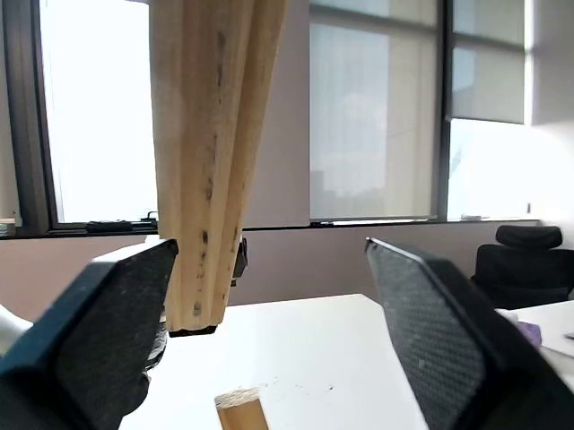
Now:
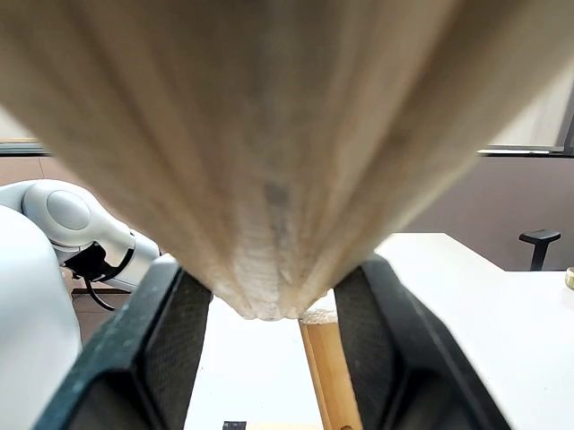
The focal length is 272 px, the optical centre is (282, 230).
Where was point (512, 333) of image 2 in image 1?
hidden
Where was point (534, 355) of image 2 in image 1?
hidden
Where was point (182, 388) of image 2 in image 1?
on the gripper
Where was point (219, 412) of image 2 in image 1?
out of view
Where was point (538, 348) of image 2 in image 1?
hidden
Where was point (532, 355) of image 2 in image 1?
hidden
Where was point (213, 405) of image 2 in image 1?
out of view
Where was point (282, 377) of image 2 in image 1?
out of view
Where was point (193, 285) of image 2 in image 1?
on the gripper
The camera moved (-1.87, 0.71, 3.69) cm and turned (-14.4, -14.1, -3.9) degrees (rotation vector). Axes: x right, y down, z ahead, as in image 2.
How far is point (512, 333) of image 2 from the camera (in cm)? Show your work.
Match in image 1: hidden, so can't triangulate
Estimated depth ~ 49.6 cm
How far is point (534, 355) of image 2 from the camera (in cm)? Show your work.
Match in image 1: hidden, so can't triangulate
Estimated depth ~ 44.7 cm
